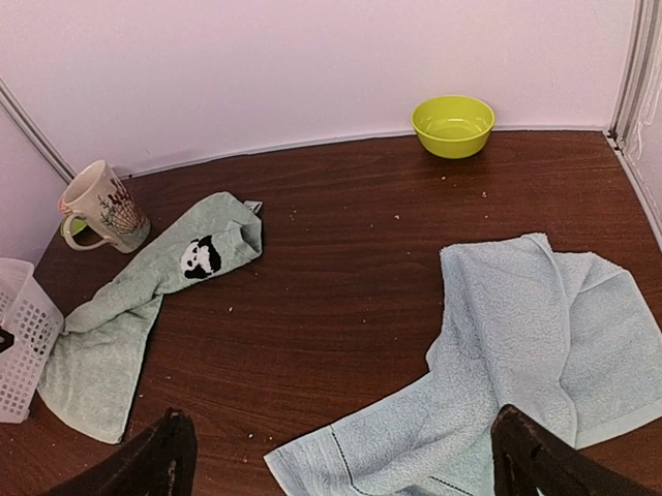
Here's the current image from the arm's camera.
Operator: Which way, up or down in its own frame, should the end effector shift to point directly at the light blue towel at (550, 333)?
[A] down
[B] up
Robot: [A]
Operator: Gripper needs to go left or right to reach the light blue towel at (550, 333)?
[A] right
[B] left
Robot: [A]
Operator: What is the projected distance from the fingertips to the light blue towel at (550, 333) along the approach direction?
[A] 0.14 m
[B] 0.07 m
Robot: [A]
